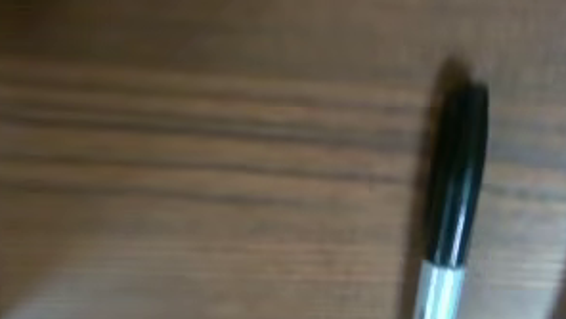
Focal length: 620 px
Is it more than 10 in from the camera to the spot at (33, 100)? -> No.
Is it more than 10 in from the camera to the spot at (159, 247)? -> No.
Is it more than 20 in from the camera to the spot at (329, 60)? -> No.
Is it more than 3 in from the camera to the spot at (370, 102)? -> Yes.
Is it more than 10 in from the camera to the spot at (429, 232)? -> No.
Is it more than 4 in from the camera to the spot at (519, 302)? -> Yes.
